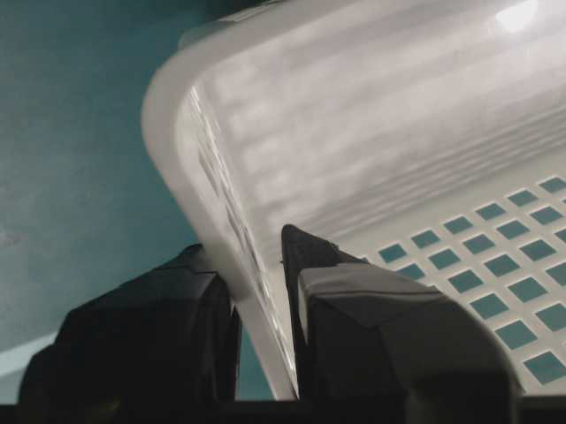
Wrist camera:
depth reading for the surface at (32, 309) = 254 mm
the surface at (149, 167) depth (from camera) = 241 mm
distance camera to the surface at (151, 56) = 222 mm
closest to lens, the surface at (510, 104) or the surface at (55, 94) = the surface at (55, 94)
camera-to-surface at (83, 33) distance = 213 mm
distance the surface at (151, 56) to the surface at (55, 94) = 40 mm
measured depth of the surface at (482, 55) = 255 mm
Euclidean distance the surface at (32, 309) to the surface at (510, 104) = 245 mm
